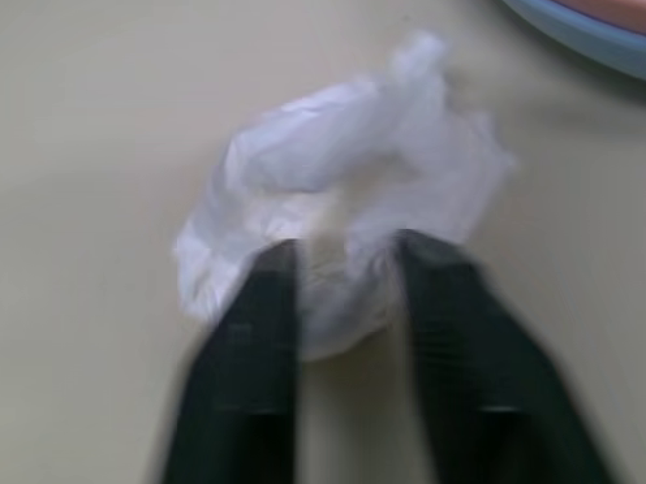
Prompt: The spot at pixel <479, 72> is how far from the camera? Answer in a sentence.
Response: In this image, the depth of the spot at pixel <479, 72> is roughly 13.4 cm.

Prompt: So how far away from us is the spot at pixel <436, 190> in this picture? Answer in a sentence.
Response: The spot at pixel <436, 190> appears at a camera distance of 10.8 cm.

Prompt: Estimate the camera's range to the light blue plate @ <561, 27>. Answer in a sentence.
Response: The distance between the lens and the light blue plate @ <561, 27> is 11.8 cm.

Prompt: Estimate depth: the crumpled white tissue @ <335, 208>. Answer in a sentence.
Response: Seen from the camera, the crumpled white tissue @ <335, 208> lies at a depth of 11.0 cm.

Prompt: Tell me how much more distant the spot at pixel <515, 311> is than the spot at pixel <521, 329>. Answer in a sentence.
Response: Behind the spot at pixel <521, 329>, at a greater camera distance, sits the spot at pixel <515, 311>, by 2.4 cm.

Prompt: Quick one: depth of the spot at pixel <297, 177>? Answer in a sentence.
Response: The picture puts the spot at pixel <297, 177> at a depth of 11.2 cm.

Prompt: depth of the spot at pixel <547, 85>
Answer in a sentence.
Response: The camera's distance to the spot at pixel <547, 85> comes out to 12.6 cm.

